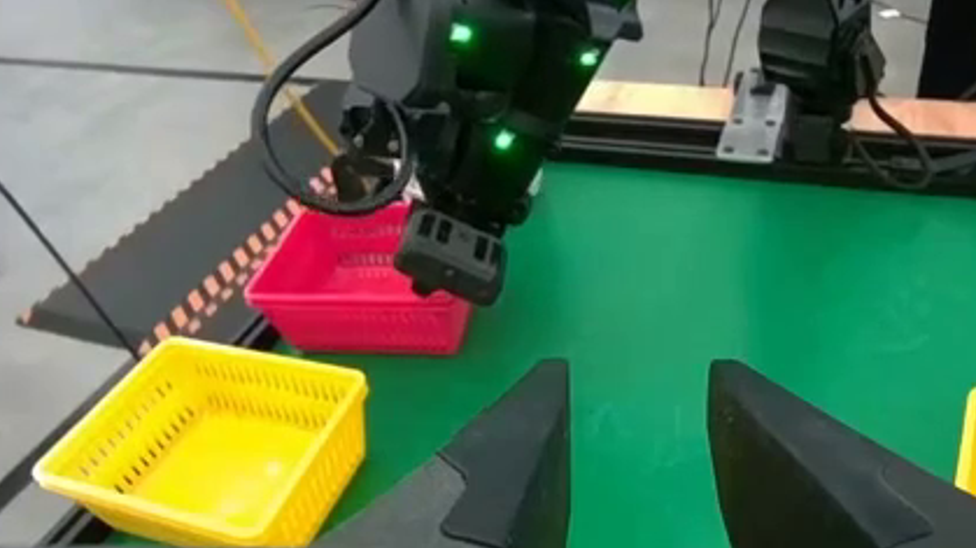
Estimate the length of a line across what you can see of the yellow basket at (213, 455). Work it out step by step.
Physical span ≈ 15.7 cm
Edge pixels: (77, 422), (352, 473)
Apparent span = √((352 - 77)² + (473 - 422)²) = 280 px
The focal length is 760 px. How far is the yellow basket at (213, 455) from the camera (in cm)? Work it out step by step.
Distance = focal length · physical span / apparent span = 760 · 15.7 / 280 = 42.6 cm
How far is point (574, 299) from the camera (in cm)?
56.9
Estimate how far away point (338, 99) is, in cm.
282.6
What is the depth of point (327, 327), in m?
0.515
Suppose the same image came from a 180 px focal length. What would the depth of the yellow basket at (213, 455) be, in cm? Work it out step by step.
Distance = focal length · physical span / apparent span = 180 · 15.7 / 280 = 10.1 cm
